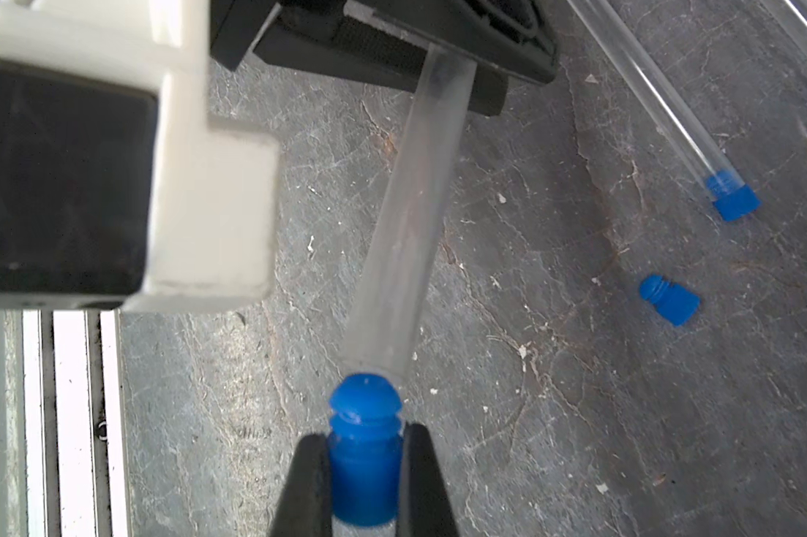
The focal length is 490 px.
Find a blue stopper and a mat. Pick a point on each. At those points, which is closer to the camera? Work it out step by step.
Blue stopper: pixel (363, 486), depth ≈ 8.7 cm
Mat: pixel (798, 452), depth ≈ 21.8 cm
Comparison: 8.7 < 21.8
Closer to the camera: blue stopper
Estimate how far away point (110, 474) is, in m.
0.267
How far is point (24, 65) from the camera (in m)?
0.064
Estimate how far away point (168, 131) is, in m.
0.068
